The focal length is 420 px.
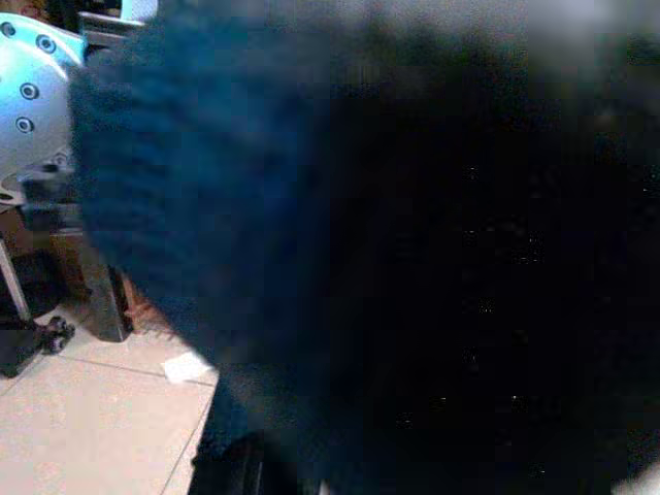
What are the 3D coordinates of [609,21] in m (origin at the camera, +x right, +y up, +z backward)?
(0.045, 0.036, -0.067)

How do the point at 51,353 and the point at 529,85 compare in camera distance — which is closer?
the point at 529,85

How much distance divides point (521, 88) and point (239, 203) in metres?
0.053

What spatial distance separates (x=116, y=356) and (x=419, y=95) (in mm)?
1360

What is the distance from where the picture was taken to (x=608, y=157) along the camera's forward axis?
0.214 feet

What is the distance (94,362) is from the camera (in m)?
1.195

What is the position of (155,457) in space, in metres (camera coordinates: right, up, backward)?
(-0.391, -0.472, -0.934)

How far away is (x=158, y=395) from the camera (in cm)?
109.5

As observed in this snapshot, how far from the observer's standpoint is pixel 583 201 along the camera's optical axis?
6.6 cm

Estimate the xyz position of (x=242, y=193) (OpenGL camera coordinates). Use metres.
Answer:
(-0.016, 0.010, -0.078)

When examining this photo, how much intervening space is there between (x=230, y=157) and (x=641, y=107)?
6.9 centimetres

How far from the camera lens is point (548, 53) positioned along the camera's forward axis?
0.067 metres

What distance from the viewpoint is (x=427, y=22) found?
0.071m

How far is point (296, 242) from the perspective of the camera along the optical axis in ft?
0.259

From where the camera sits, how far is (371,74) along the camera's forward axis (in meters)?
0.072

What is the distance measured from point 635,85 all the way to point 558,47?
0.013 metres

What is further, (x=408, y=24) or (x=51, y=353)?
(x=51, y=353)

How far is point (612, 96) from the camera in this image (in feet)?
0.215

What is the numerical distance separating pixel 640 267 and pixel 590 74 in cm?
3.1
